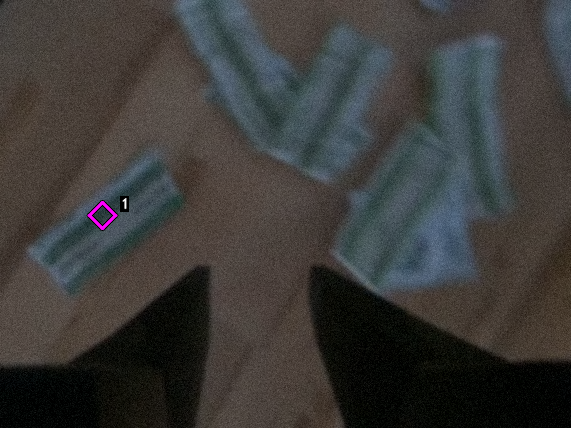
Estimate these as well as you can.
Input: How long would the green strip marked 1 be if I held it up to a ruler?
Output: ~8.1 centimetres
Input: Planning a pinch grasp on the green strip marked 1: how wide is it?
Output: ~3.5 centimetres
